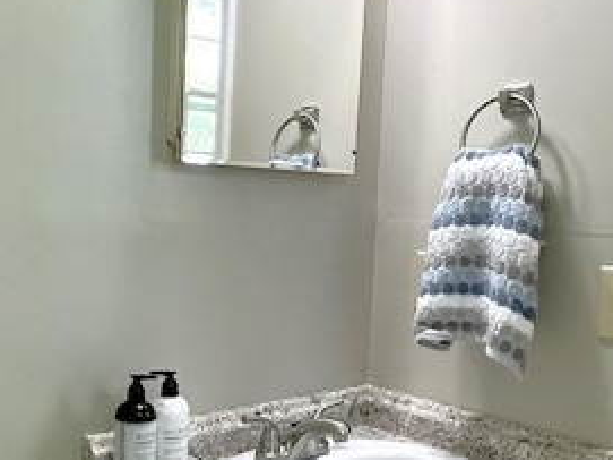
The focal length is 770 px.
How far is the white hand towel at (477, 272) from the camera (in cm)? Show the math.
Opposite edges: (523, 145), (490, 358)
Actual size: about 35.5 cm
Size in the image = sqrt((523 - 490)^2 + (358 - 145)^2) = 216 px
Distance = focal length * actual size / size in the image = 770 * 35.5 / 216 = 126.6 cm
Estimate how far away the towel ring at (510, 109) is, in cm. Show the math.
Opposite edges: (459, 134), (541, 133)
Actual size: about 13.9 cm
Size in the image = sqrt((541 - 459)^2 + (134 - 133)^2) = 82 px
Distance = focal length * actual size / size in the image = 770 * 13.9 / 82 = 130.5 cm
